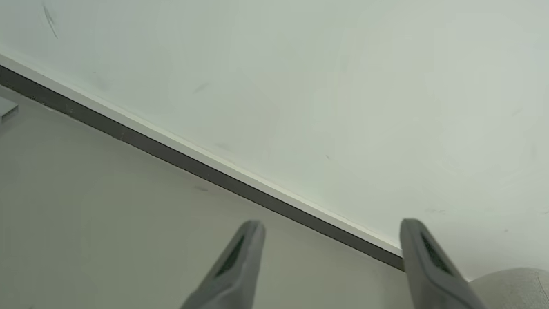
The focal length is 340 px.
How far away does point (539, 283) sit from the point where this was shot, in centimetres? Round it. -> 49 cm
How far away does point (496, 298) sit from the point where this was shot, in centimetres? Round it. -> 51 cm
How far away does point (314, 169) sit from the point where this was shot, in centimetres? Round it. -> 74 cm
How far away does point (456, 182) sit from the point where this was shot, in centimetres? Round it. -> 70 cm
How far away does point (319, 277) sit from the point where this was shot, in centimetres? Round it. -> 72 cm
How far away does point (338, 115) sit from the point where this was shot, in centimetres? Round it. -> 67 cm
